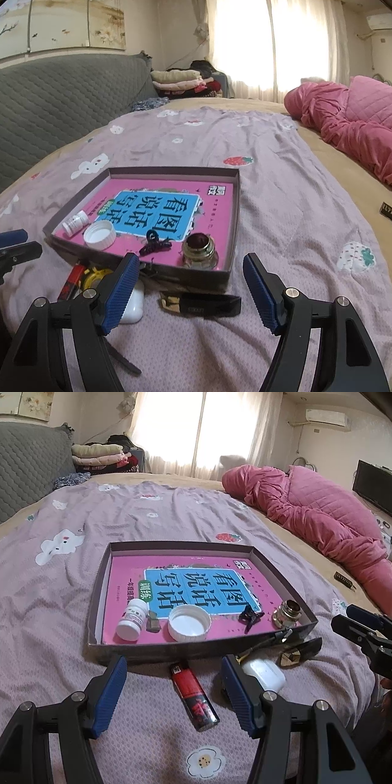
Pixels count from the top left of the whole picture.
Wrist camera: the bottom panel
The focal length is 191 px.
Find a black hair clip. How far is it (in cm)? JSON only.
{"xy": [251, 616], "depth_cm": 24.1}
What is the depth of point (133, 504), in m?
0.57
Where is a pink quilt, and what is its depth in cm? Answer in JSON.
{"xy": [320, 516], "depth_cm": 56.5}
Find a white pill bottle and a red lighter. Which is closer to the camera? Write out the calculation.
White pill bottle: pixel (131, 619), depth: about 19.6 cm
Red lighter: pixel (194, 698), depth: about 17.1 cm
Compare the depths: 17.1 < 19.6
Closer: red lighter
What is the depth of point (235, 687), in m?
0.09
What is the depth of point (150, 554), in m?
0.35
